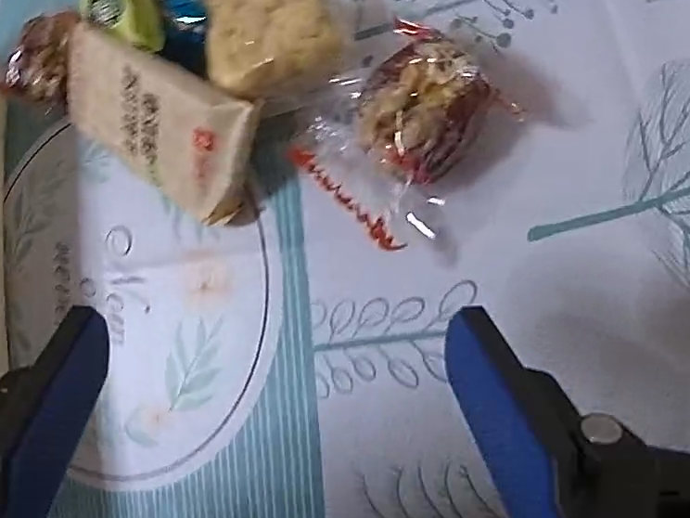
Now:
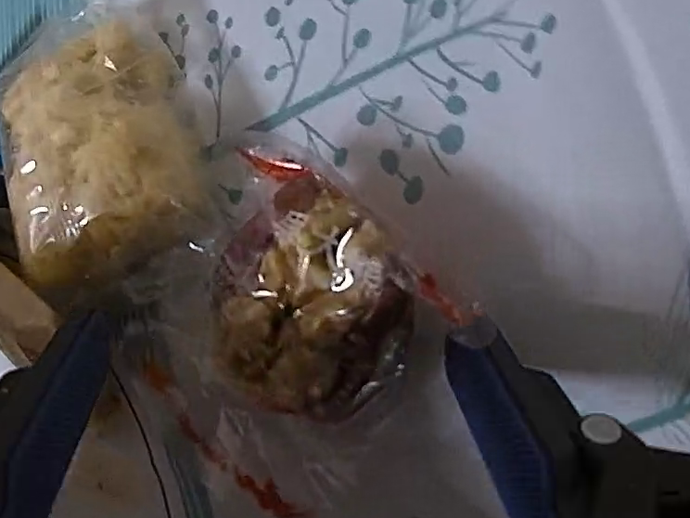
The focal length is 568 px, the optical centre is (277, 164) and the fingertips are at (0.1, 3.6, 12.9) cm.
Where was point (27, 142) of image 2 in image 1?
[230, 6]
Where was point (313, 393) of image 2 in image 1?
[425, 147]
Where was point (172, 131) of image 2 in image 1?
[336, 14]
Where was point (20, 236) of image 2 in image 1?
[214, 62]
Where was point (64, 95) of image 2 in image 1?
out of view
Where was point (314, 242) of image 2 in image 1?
[440, 56]
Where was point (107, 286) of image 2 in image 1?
[277, 97]
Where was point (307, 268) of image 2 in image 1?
[433, 70]
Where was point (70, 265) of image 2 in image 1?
[255, 77]
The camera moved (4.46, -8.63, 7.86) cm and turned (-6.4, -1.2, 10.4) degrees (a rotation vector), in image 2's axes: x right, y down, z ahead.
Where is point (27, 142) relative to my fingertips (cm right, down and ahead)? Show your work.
In image 1: (230, 6)
Lens distortion: large, but it has little effect on this depth
With the camera's turn undone = (230, 6) rotated by (6.4, 1.2, -10.4) degrees = (206, -53)
Parallax in y = -53 - 142 = -195 px
Pixels from centre = -53 - 164 = -217 px
Depth = (focal length * move down - pixels from centre * move ahead) / parallax = (568 * (-8.63) - (-217) * 7.86) / (-195) = (-4901.84 - (-1705.62)) / (-195) = -3196.22 / (-195) = 16.4 cm
Right of the camera: about -7.8 cm
Down from the camera: about -0.7 cm
From the fingertips = (right, down, depth) - fingertips = (-7.8, -0.7, 16.4) - (0.1, 3.6, 12.9) = (-7.9, -4.3, 3.5) cm
Would the fingertips close on that exact spot? no
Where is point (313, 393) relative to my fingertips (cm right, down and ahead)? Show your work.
In image 1: (425, 147)
Lens distortion: small
With the camera's turn undone = (425, 147) rotated by (6.4, 1.2, -10.4) degrees = (428, 55)
Parallax in y = 55 - 393 = -338 px
Pixels from centre = 55 - 164 = -109 px
Depth = (focal length * move down - pixels from centre * move ahead) / parallax = (568 * (-8.63) - (-109) * 7.86) / (-338) = (-4901.84 - (-856.74)) / (-338) = -4045.1 / (-338) = 12.0 cm
Right of the camera: about 0.8 cm
Down from the camera: about 5.1 cm
From the fingertips = (right, down, depth) - fingertips = (0.8, 5.1, 12.0) - (0.1, 3.6, 12.9) = (0.7, 1.5, -0.9) cm
Would the fingertips close on that exact spot? maybe
